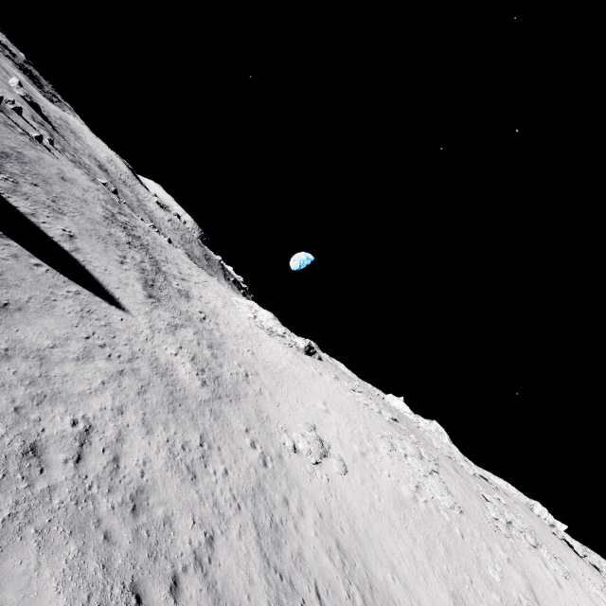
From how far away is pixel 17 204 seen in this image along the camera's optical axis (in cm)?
1736

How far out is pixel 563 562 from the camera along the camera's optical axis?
92.2ft

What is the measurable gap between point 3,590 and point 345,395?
1214 inches

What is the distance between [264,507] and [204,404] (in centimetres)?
598

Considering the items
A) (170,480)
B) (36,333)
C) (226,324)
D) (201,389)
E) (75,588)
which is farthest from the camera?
(226,324)

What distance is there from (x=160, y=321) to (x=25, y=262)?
795cm

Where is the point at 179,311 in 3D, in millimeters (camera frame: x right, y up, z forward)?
(-10119, -737, 24812)

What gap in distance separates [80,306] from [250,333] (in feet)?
68.8

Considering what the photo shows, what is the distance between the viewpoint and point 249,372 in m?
24.6

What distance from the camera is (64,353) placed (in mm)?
11430

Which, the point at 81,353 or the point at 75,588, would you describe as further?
the point at 81,353

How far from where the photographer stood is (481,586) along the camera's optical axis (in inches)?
716

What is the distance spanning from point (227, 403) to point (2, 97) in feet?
118

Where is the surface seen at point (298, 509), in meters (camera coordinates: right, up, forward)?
(-0.20, -9.71, 14.23)

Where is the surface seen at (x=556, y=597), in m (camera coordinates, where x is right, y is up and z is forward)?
(18.85, -21.88, 22.55)

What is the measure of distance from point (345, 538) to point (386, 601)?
2.72 meters

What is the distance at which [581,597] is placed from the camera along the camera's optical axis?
25.0 meters

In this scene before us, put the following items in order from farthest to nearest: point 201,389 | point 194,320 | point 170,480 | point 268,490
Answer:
point 194,320 > point 201,389 > point 268,490 > point 170,480

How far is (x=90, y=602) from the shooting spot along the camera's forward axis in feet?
19.1

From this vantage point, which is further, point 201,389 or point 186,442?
point 201,389

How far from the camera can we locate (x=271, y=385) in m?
25.2

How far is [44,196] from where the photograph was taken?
21.0m

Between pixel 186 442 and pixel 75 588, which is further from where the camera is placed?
pixel 186 442
